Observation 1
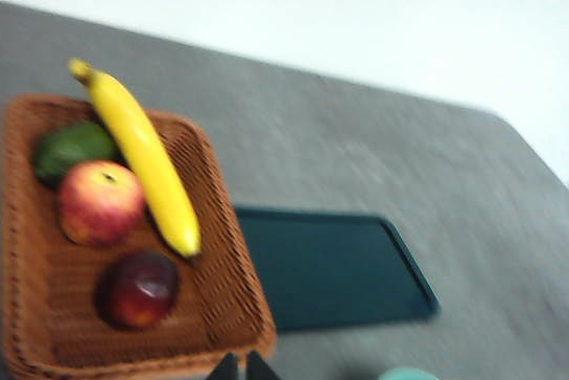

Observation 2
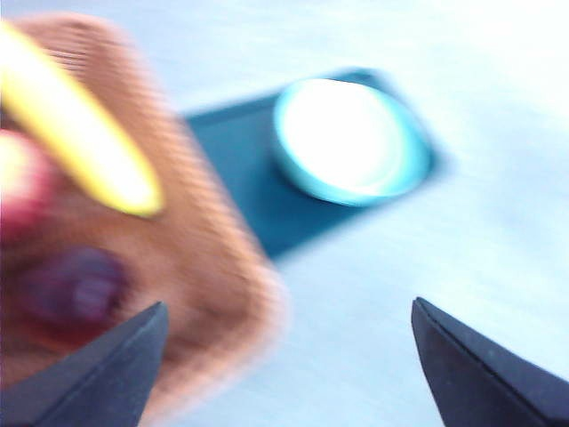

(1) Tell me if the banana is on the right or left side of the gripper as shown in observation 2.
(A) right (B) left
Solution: B
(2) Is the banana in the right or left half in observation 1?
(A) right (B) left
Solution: B
